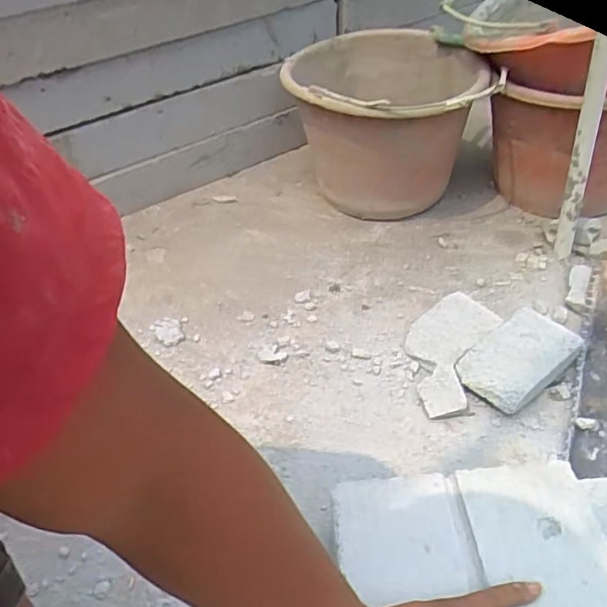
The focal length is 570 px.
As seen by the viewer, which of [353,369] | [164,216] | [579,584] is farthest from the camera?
[164,216]

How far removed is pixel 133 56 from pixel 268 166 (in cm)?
29.2

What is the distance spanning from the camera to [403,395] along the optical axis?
62.4cm

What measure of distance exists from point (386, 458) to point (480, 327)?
19.3 centimetres

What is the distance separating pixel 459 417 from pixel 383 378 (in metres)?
0.094

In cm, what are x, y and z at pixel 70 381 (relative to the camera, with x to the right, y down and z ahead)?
(-6.8, 2.3, 16.8)

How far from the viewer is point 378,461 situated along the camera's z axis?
572 millimetres

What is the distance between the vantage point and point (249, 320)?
73.0 cm

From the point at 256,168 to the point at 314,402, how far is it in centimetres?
53.0

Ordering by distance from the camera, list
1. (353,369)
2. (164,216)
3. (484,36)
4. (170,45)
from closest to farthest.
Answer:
(353,369), (484,36), (170,45), (164,216)

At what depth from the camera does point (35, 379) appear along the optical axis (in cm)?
15.9

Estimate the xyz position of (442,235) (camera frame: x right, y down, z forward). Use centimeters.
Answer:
(20.3, -9.9, 83.9)

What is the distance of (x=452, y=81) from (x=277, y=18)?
28.2 cm

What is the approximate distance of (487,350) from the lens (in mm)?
621

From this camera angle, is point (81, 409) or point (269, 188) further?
point (269, 188)

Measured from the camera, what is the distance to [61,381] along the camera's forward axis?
16.6cm

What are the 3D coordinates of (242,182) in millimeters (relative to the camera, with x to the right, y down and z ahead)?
(-106, -210, 993)

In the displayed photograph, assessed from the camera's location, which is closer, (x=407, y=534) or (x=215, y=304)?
(x=407, y=534)

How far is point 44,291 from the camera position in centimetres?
16.1

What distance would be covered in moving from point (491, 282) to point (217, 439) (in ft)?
1.928

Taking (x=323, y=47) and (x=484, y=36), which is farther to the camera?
(x=323, y=47)

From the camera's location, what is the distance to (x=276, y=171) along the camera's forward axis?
39.96 inches

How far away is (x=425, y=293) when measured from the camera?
0.747m
